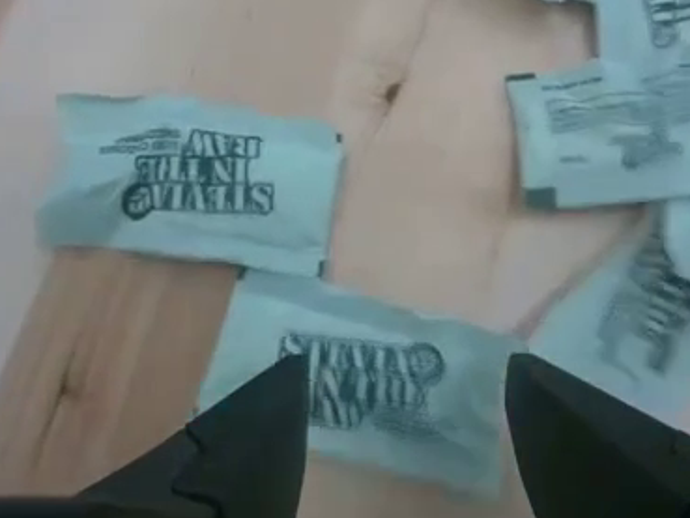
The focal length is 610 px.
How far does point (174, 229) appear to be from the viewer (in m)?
0.126

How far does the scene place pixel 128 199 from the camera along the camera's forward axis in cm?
12.7

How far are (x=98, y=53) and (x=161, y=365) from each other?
7.1cm

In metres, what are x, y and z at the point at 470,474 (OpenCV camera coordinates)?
(0.024, 0.042, 0.116)

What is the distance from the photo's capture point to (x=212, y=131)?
0.131 metres

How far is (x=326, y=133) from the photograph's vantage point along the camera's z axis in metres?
0.132

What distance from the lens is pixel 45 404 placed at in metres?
0.117

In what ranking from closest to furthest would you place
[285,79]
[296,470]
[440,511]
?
[296,470] < [440,511] < [285,79]

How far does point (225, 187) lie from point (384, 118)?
0.037 meters

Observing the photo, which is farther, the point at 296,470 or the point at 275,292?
the point at 275,292

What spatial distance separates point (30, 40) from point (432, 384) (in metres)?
0.115

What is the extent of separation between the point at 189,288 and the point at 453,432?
6.0 centimetres

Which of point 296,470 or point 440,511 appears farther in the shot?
point 440,511

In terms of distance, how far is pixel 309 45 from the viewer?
0.449 feet

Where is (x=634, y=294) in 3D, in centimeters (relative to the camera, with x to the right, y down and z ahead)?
(6.0, 0.7, 12.3)

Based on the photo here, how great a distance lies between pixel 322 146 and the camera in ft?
0.429

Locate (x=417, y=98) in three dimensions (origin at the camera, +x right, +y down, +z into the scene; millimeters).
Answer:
(16, -35, 134)

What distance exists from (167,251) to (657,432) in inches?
3.69

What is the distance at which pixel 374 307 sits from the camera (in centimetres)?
12.3

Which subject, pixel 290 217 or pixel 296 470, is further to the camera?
pixel 290 217

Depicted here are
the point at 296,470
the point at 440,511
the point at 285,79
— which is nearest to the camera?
the point at 296,470

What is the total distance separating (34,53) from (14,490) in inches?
3.62

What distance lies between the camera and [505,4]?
0.460 feet
